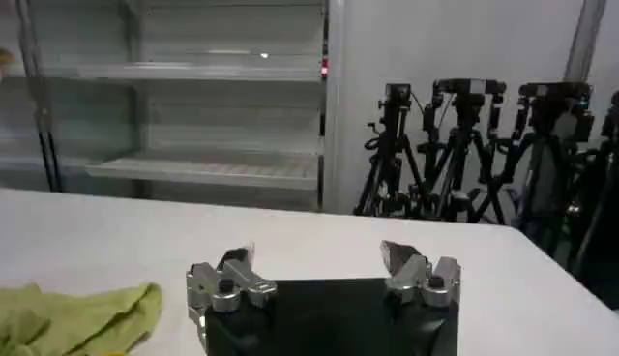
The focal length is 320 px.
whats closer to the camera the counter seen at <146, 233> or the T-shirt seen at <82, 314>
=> The T-shirt sits closer.
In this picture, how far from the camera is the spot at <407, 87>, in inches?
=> The camera is 40.7 inches from the spot at <407, 87>.
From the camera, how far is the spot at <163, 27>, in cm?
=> It's roughly 144.0 centimeters from the lens.
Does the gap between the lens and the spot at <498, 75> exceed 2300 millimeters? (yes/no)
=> No.
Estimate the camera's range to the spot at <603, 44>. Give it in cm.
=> That's 140.8 centimeters.
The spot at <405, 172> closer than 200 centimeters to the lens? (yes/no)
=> Yes.
